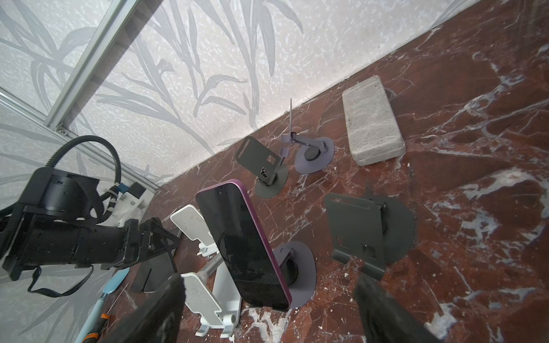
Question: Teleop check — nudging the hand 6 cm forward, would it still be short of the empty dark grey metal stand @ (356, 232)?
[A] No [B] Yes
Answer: [B] Yes

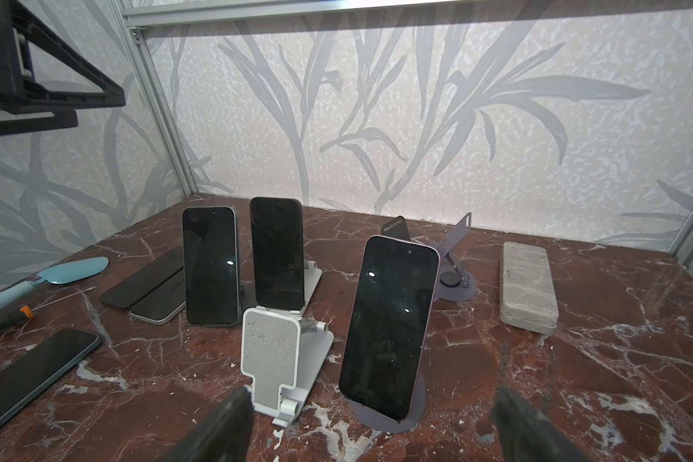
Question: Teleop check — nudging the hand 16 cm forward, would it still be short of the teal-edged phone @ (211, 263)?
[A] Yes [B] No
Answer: [A] Yes

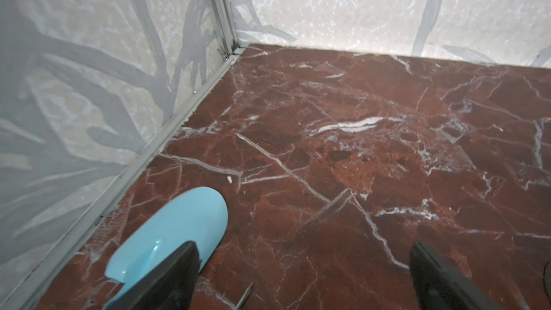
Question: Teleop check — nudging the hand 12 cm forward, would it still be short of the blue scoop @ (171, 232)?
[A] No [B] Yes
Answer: [A] No

